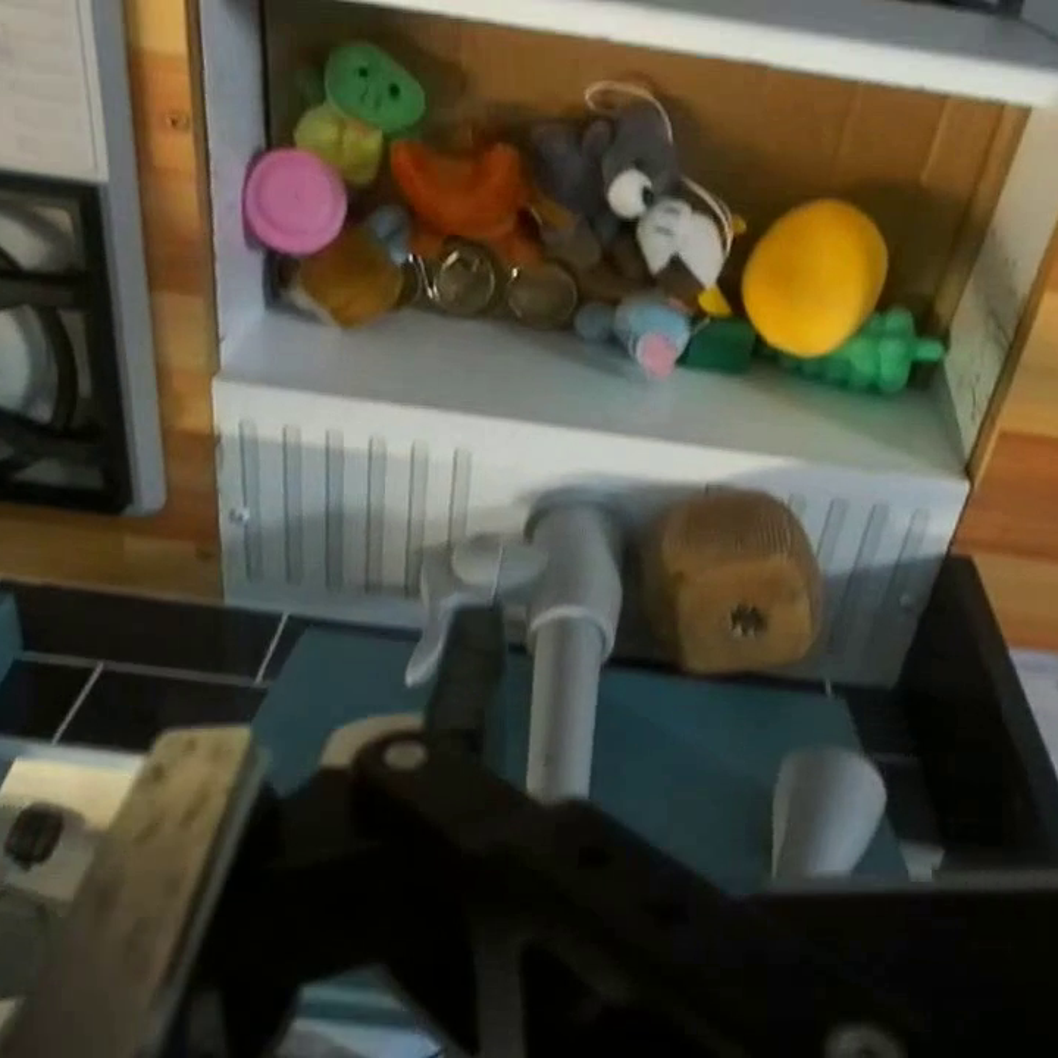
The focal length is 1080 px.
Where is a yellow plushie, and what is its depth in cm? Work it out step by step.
Position in the image: (819, 254)
Endpoints: (759, 332), (871, 221)
Apparent span = sqrt((871 - 759)**2 + (332 - 221)**2) = 158 px
Real span ~ 6.5 cm
Distance from the camera = focal length * real span / apparent span = 1080 * 6.5 / 158 = 44.4 cm
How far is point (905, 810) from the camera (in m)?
0.453
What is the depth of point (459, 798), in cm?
10.9
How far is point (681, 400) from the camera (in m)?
0.485
